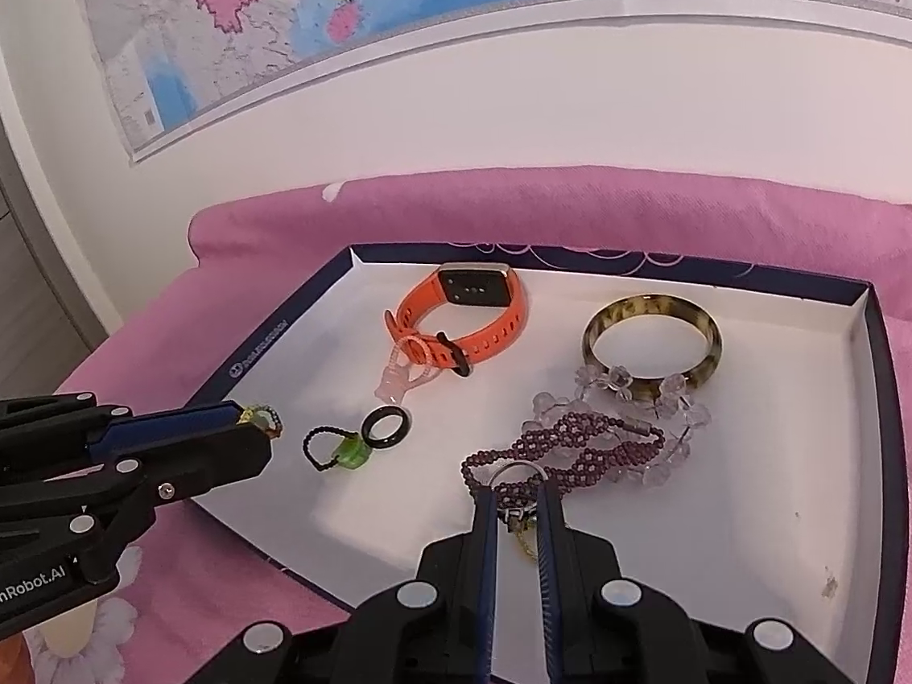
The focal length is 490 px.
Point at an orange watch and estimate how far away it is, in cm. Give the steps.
Pixel: (490, 285)
Endpoints: (409, 359), (514, 273)
Span in pixels = √((514 − 409)² + (359 − 273)²) = 136 px
Real span ≈ 6.7 cm
Distance from the camera = focal length × real span ÷ span in pixels = 490 × 6.7 ÷ 136 = 24.1 cm
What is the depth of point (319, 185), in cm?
39.2
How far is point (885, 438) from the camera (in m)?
0.133
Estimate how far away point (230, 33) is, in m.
0.311
